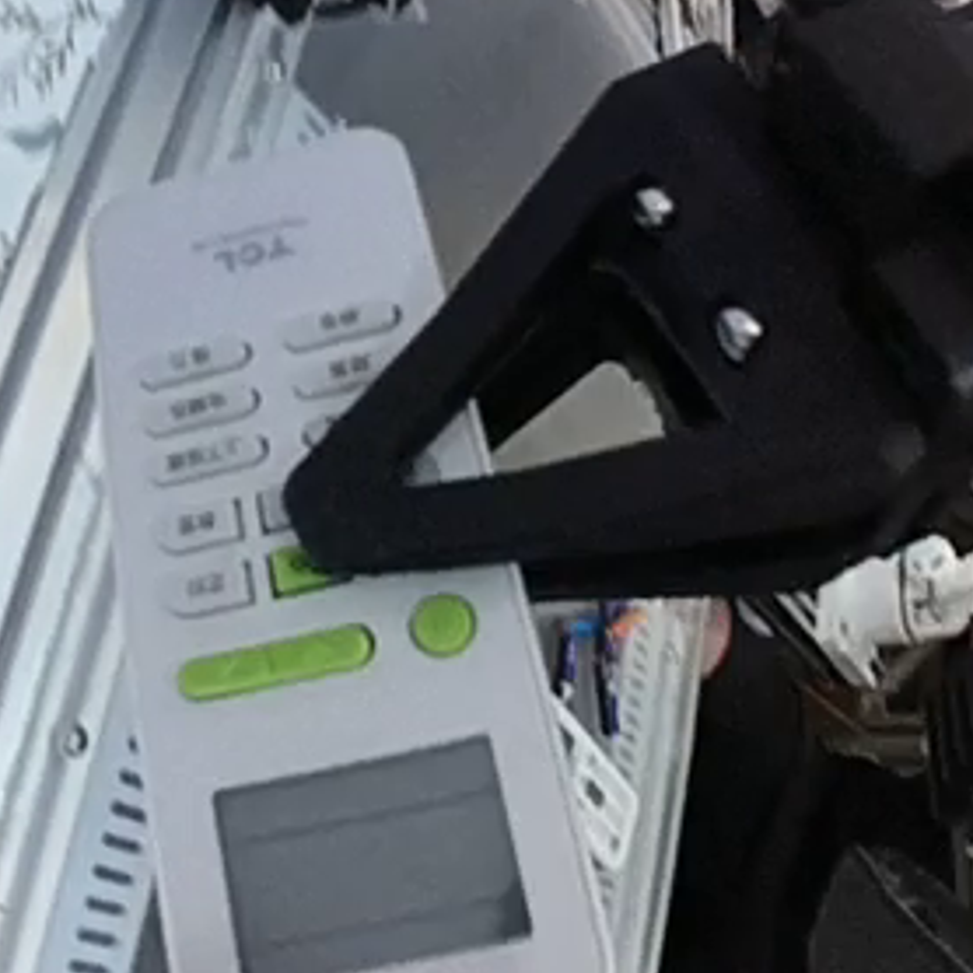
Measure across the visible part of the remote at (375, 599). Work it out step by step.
Real size ≈ 5.5 cm
Endpoints: (127, 655), (517, 568)
Size in the image = sqrt((517 - 127)^2 + (655 - 568)^2) = 400 px
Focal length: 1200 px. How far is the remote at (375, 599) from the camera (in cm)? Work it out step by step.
Depth = focal length * real size / size in the image = 1200 * 5.5 / 400 = 16.5 cm
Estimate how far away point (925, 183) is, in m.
0.131
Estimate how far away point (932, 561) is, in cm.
90.2
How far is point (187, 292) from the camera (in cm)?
18.8
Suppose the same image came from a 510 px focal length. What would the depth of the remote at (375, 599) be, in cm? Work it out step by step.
Depth = focal length * real size / size in the image = 510 * 5.5 / 400 = 7.0 cm
